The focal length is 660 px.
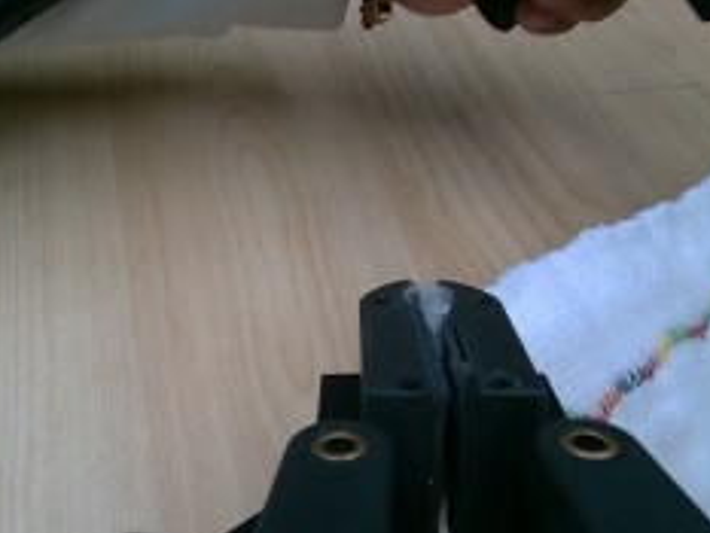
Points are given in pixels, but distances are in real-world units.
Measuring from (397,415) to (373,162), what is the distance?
183 mm

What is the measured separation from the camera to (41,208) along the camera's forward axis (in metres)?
0.215

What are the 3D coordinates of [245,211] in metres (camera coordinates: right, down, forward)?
(-0.037, -0.018, 0.226)

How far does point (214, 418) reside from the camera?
177 mm

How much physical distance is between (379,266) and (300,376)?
4.9 cm

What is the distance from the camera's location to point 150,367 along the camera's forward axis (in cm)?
18.5

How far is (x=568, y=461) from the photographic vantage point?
0.065 metres

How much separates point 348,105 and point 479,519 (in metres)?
0.216

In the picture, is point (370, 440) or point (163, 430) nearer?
point (370, 440)

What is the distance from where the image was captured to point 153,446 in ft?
0.558

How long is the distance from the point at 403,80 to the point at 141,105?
10.8 cm

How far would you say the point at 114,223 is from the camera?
8.49 inches

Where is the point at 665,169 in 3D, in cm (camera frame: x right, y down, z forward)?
(12.8, -4.0, 27.0)

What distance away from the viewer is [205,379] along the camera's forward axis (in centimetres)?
18.4

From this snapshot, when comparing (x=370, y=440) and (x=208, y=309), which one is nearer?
(x=370, y=440)

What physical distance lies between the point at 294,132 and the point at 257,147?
1.7cm

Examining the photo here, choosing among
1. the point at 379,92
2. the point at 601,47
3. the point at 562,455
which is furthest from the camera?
the point at 601,47

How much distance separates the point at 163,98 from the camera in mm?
258

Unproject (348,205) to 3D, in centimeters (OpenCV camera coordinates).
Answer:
(-0.2, -2.1, 23.4)

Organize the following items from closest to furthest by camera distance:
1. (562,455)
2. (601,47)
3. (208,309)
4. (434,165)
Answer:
1. (562,455)
2. (208,309)
3. (434,165)
4. (601,47)

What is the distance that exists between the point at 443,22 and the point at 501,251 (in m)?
0.144

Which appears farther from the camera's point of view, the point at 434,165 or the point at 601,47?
the point at 601,47

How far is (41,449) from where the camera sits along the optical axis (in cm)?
16.6
